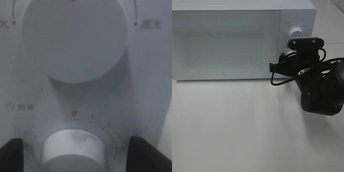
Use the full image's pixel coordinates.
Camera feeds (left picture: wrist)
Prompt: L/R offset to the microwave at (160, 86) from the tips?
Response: Looks like 40 millimeters right.

